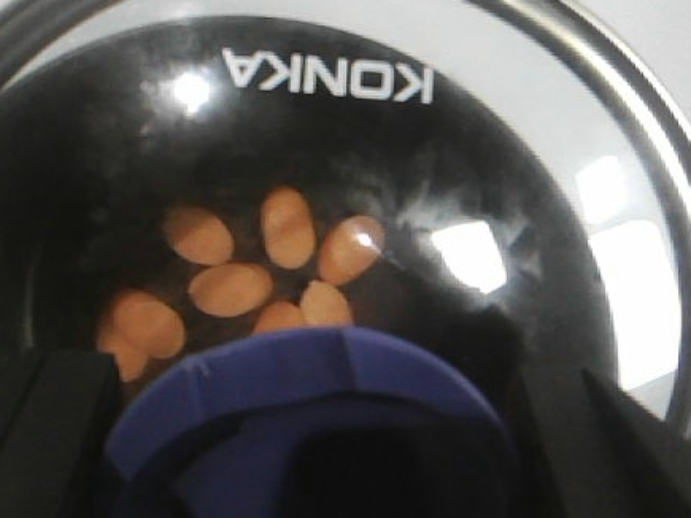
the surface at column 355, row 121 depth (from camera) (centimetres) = 23.2
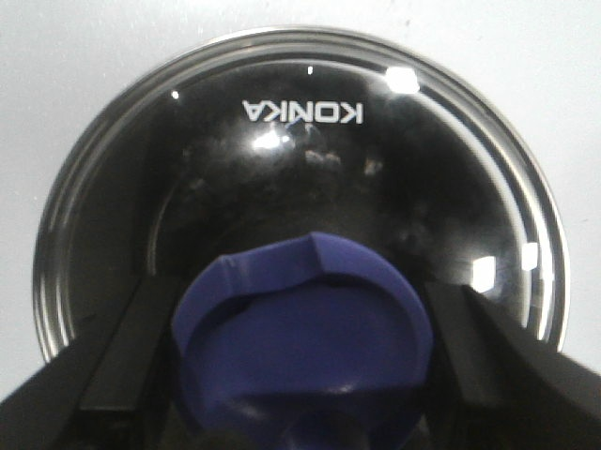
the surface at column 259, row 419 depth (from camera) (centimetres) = 8.9
